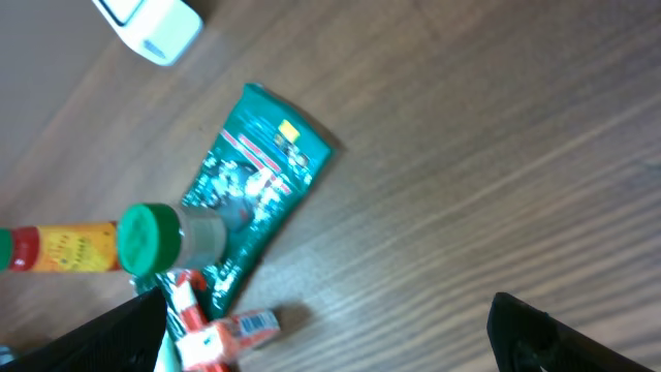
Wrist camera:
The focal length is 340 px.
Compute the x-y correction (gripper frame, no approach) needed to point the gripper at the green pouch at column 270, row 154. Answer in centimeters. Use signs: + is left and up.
5.8, -3.8
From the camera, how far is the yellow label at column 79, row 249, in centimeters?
35.5
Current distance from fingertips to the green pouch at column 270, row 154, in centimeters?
25.1
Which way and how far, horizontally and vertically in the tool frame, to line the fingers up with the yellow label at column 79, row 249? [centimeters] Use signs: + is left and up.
26.7, -13.8
